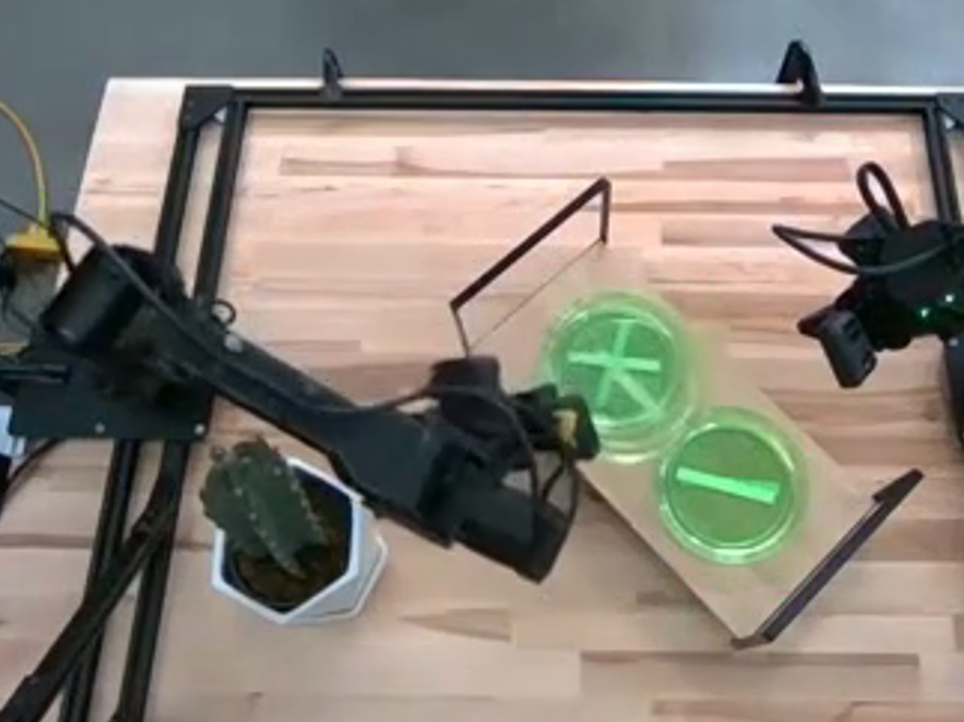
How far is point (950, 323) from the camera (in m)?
0.754
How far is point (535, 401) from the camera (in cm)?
83.5
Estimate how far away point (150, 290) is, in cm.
69.9
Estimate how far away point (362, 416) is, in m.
0.683
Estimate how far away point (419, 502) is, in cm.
68.8
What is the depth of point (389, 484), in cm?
67.6
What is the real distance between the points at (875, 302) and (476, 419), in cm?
34.6
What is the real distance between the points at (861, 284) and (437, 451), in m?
0.395
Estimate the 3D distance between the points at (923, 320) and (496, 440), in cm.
36.2
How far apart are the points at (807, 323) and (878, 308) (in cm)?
8.7
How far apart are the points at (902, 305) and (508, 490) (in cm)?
34.9
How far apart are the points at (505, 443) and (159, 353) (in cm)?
29.3
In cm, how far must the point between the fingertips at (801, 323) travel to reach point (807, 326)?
1.2
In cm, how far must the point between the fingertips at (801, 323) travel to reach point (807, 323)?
1.4
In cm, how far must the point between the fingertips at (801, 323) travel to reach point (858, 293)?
6.5
